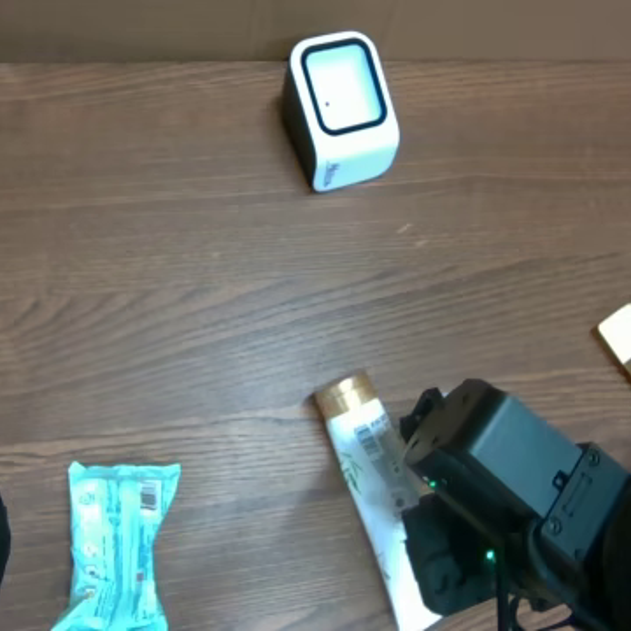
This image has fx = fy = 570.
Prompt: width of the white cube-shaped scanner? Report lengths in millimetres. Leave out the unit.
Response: 101

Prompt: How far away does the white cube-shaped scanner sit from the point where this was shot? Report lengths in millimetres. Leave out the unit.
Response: 529

